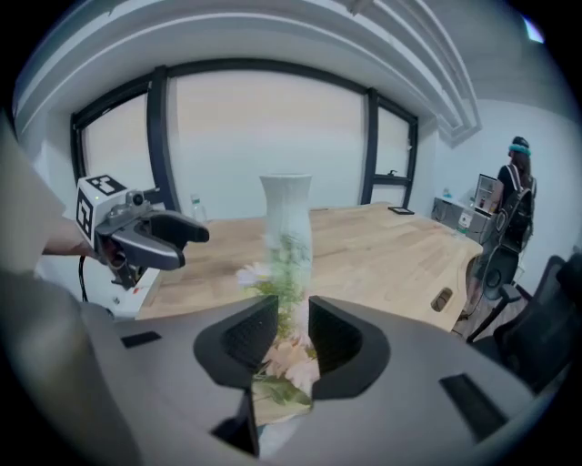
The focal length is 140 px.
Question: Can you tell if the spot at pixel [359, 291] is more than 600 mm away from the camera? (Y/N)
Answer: N

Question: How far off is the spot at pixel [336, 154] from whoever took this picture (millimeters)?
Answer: approx. 1065 mm

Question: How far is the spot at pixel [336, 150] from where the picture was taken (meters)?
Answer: approx. 1.051 m

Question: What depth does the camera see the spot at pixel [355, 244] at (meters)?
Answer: approx. 0.443 m

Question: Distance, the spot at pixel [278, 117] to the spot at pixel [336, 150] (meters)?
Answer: approx. 0.553 m

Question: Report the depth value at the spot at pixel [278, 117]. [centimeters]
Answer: approx. 80.2 cm

